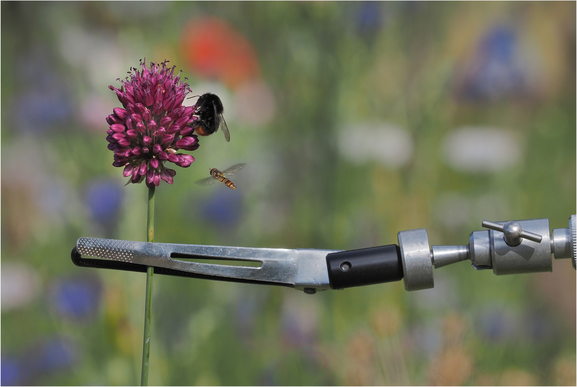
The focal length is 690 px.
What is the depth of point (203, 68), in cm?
42.9
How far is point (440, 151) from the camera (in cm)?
44.0
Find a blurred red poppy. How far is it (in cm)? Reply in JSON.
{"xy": [218, 52], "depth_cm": 43.2}
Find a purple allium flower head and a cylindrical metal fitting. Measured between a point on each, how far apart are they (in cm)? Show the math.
Purple allium flower head: at (151, 124), depth ≈ 21.8 cm
Cylindrical metal fitting: at (523, 251), depth ≈ 21.7 cm
Difference in the image plane ≈ 12.3 cm
Depth difference = 21.8 - 21.7 = 0.1 cm
Total distance = √(difference in the image plane² + depth difference²) = √(12.3² + 0.1²) = 12.3 cm
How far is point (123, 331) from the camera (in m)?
0.405
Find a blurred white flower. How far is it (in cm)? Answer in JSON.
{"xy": [376, 144], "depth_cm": 43.6}
